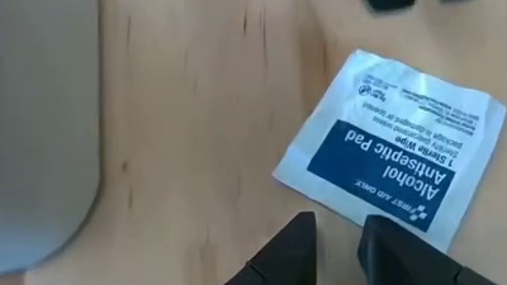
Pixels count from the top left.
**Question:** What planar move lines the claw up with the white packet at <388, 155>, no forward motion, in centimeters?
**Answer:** Jog 1 cm to the right and 2 cm up.

